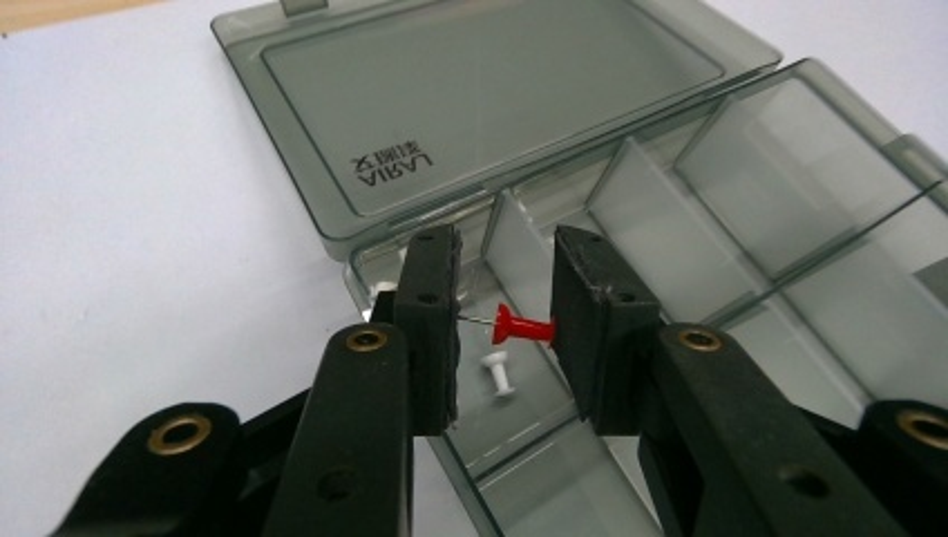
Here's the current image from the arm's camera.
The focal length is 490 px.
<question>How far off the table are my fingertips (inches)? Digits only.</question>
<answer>2.5</answer>
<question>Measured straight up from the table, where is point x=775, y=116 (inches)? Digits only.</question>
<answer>0.8</answer>
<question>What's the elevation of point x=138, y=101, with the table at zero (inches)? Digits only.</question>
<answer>0.0</answer>
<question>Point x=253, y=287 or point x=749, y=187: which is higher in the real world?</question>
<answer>point x=749, y=187</answer>
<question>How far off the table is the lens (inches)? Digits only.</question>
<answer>6.2</answer>
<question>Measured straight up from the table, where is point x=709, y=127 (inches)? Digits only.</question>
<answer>1.1</answer>
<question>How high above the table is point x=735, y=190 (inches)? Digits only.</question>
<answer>0.6</answer>
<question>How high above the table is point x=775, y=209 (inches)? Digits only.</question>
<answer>0.9</answer>
